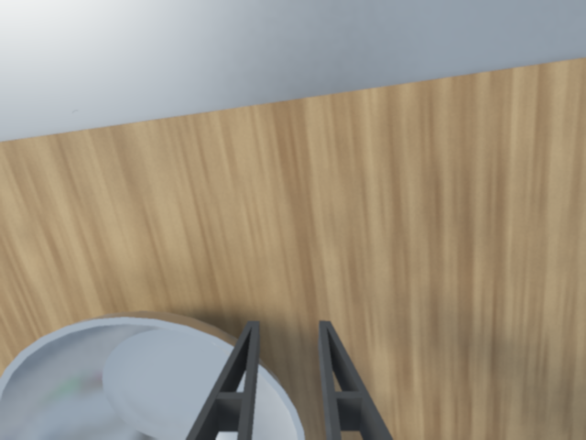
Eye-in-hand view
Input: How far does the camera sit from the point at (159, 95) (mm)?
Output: 172 mm, roughly.
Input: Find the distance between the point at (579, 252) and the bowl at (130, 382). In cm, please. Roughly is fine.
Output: Straight line: 22 cm.
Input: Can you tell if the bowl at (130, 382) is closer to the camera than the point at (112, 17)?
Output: no
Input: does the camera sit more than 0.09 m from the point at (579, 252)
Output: yes
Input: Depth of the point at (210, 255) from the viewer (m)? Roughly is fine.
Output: I'd estimate 0.19 m.
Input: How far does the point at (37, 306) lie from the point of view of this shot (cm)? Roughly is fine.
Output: I'd say 21 cm.
